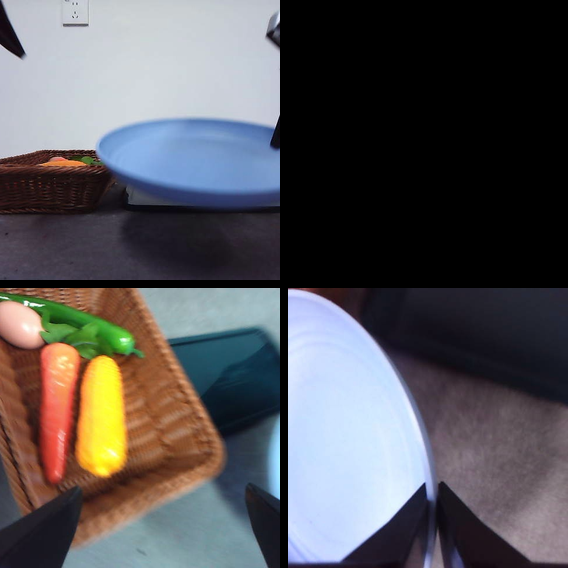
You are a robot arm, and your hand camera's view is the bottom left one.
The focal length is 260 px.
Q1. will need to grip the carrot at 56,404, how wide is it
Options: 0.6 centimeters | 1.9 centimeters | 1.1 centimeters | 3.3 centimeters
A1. 3.3 centimeters

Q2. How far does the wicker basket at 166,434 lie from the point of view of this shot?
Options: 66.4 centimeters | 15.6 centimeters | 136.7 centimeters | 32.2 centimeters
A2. 32.2 centimeters

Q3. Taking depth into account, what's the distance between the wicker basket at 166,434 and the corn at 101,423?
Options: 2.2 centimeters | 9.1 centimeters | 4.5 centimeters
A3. 9.1 centimeters

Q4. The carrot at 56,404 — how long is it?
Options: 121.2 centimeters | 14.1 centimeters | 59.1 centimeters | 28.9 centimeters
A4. 14.1 centimeters

